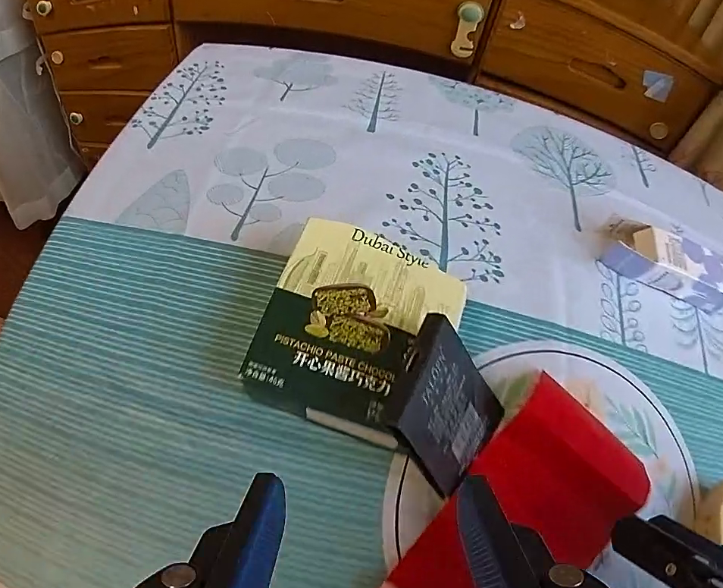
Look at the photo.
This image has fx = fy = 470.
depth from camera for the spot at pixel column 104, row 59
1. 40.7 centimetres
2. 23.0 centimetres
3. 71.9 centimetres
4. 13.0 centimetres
3
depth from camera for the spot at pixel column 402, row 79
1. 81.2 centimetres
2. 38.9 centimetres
2
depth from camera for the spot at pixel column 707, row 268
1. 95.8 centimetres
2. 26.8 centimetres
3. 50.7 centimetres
2
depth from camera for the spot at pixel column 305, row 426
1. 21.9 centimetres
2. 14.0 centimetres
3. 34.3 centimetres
1
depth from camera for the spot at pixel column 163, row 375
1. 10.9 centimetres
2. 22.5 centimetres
2
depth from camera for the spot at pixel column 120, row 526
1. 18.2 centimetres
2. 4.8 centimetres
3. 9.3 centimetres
1
